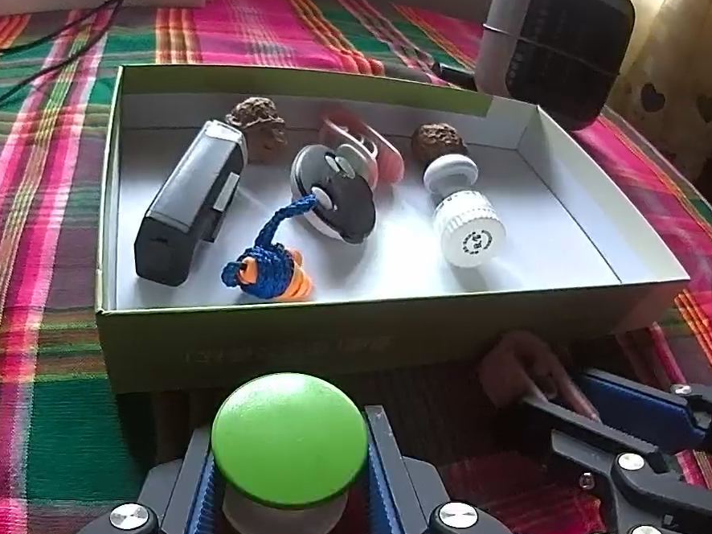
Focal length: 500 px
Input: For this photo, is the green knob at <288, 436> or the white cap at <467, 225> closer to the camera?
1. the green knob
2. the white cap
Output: 1. the green knob
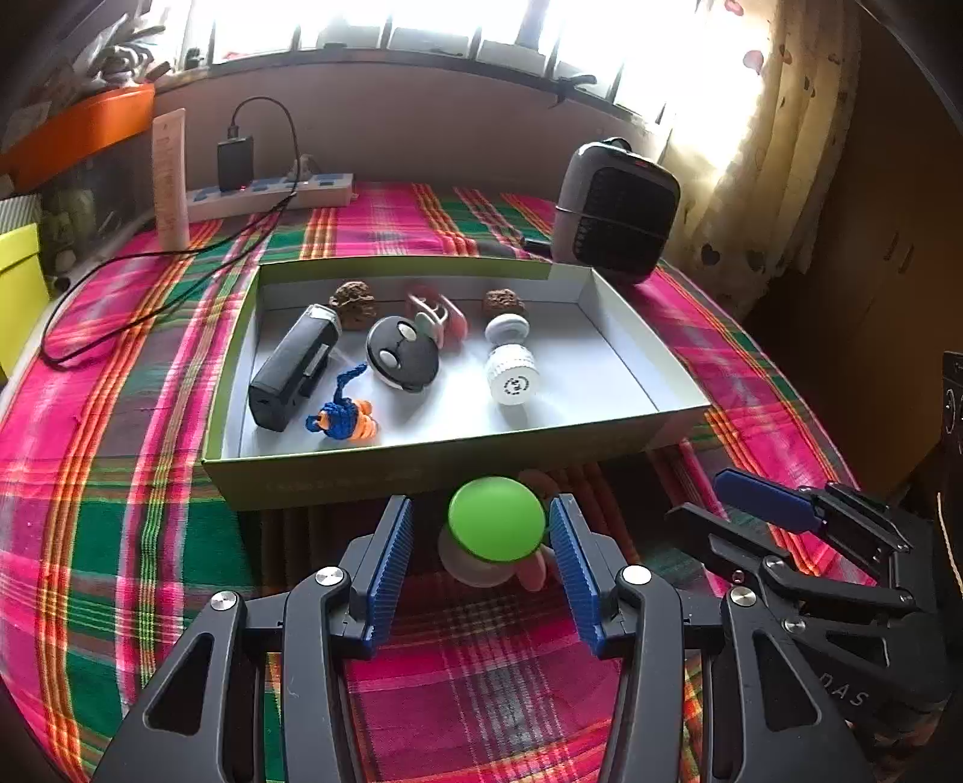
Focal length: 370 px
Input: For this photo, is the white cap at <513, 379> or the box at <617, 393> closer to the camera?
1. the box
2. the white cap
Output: 2. the white cap
